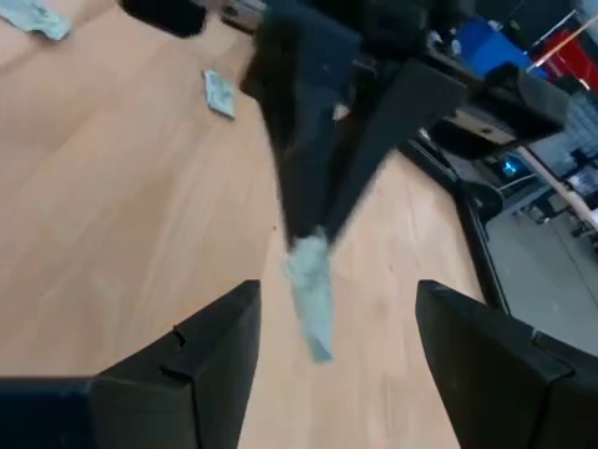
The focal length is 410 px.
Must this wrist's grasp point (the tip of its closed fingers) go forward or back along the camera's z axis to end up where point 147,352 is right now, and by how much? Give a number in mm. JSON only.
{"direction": "back", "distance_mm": 43}

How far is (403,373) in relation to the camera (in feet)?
0.994

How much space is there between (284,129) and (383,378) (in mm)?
207

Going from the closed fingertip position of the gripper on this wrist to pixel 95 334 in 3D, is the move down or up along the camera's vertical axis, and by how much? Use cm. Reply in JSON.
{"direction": "down", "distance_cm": 3.0}

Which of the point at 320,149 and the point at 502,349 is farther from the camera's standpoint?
the point at 320,149

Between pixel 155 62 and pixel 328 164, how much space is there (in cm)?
24.5

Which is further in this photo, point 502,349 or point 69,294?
point 69,294

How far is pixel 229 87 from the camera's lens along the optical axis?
1.227 feet

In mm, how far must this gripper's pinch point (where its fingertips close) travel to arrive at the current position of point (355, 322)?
202

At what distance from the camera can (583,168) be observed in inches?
88.39

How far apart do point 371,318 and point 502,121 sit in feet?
0.610

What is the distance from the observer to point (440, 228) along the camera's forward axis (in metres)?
0.518

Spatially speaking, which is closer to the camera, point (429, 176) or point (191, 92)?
point (191, 92)

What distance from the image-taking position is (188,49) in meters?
0.368

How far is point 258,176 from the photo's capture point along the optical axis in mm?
326

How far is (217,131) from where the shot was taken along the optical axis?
325 millimetres

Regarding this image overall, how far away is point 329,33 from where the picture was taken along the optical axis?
0.430ft

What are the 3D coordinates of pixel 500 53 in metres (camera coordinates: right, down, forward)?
(1.012, -0.862, 2.027)

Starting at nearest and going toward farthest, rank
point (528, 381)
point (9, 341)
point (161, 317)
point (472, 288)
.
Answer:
1. point (528, 381)
2. point (9, 341)
3. point (161, 317)
4. point (472, 288)

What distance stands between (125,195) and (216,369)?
0.190 m

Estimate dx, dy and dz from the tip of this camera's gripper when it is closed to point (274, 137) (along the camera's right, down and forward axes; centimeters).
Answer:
(-2.0, -5.3, 5.0)

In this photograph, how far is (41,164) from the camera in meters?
0.208

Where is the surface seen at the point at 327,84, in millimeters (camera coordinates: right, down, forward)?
(10, -48, 138)

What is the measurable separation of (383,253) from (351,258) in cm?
5.3

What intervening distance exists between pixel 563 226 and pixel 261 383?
5950 mm

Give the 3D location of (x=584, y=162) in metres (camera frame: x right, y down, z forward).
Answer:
(1.574, -0.339, 2.211)

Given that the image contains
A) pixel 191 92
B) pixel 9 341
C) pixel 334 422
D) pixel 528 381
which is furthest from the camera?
pixel 191 92
